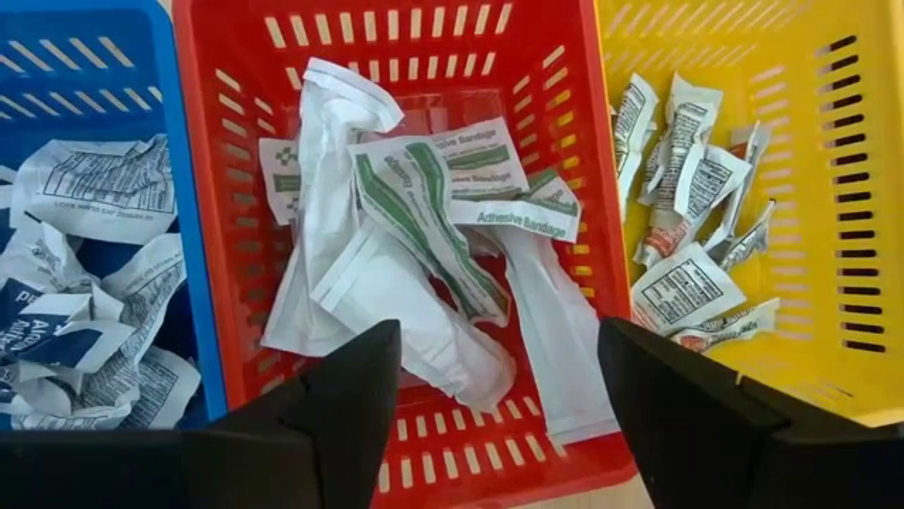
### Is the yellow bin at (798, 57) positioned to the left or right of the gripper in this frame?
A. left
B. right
B. right

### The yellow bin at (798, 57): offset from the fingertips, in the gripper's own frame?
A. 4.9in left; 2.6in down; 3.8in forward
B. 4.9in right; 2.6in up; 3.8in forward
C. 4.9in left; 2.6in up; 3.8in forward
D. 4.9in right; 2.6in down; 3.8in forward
B. 4.9in right; 2.6in up; 3.8in forward

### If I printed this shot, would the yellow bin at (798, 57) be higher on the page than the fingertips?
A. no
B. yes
B. yes

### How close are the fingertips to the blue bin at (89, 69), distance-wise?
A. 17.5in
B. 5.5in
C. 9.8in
B. 5.5in

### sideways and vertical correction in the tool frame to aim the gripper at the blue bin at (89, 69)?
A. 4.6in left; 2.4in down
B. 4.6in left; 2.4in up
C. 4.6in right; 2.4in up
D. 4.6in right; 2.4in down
B. 4.6in left; 2.4in up

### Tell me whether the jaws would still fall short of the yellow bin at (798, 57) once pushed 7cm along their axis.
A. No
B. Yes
B. Yes

